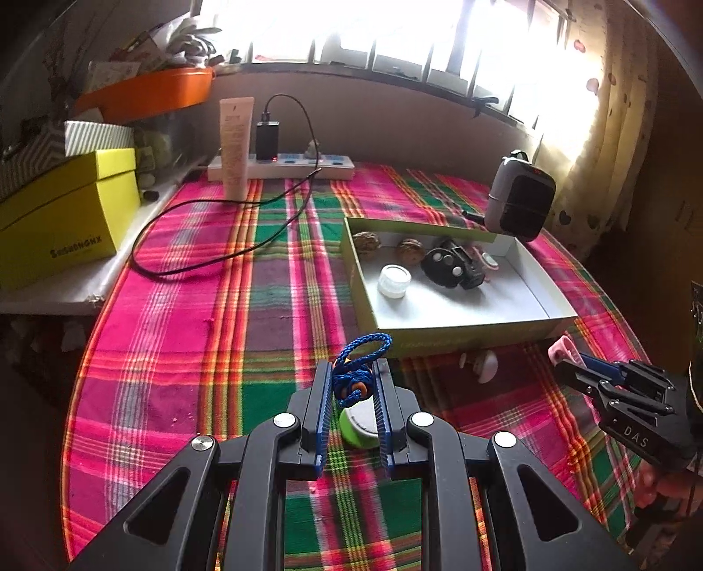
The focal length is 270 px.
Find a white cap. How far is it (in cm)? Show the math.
Pixel: (394, 280)
Opposite edges: (379, 275), (407, 287)
Size in the image = √((407 - 379)² + (287 - 275)²) = 30 px
Physical size ≈ 2.7 cm
Depth = focal length · physical size / size in the image = 270 · 2.7 / 30 = 24.3 cm
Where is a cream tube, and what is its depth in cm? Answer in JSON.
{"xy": [235, 112], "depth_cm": 25.2}
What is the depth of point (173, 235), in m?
0.262
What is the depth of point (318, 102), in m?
0.486
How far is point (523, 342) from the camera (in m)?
0.228
